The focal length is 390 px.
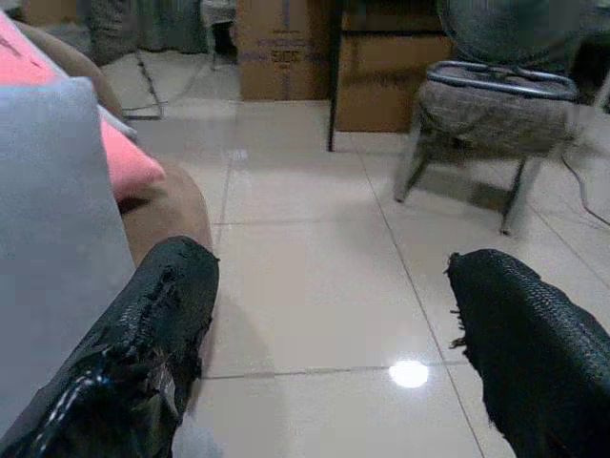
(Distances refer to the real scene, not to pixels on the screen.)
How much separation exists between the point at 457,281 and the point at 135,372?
0.241ft

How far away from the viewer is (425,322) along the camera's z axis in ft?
3.17

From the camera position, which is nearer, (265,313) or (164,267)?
(164,267)

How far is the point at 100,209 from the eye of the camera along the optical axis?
34.6 centimetres

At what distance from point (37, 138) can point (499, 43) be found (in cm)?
119.4

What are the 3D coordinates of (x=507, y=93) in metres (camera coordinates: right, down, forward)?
(0.560, -0.362, 1.052)

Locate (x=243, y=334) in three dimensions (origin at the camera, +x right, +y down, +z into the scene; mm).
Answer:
(-141, 258, 929)

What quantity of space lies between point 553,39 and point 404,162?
19.90 inches

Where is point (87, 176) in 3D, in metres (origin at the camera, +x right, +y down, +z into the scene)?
(-0.186, -0.043, 0.336)

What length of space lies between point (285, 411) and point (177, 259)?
2.640ft

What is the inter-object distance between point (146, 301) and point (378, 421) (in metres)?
0.83

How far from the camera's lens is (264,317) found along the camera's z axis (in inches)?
38.15

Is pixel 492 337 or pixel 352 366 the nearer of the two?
pixel 492 337

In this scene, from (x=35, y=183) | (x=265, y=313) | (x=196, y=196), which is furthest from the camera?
(x=265, y=313)

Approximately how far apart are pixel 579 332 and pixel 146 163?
665 millimetres

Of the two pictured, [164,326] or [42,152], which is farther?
[42,152]

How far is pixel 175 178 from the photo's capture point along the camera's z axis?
775 millimetres

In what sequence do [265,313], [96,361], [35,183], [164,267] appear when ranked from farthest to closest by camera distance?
[265,313], [35,183], [164,267], [96,361]

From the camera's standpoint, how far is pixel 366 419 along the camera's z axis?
78.6cm

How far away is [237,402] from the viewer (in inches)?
31.80

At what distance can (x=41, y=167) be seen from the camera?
12.02 inches

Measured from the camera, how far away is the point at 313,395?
823 millimetres

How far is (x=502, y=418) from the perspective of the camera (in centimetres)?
7.7
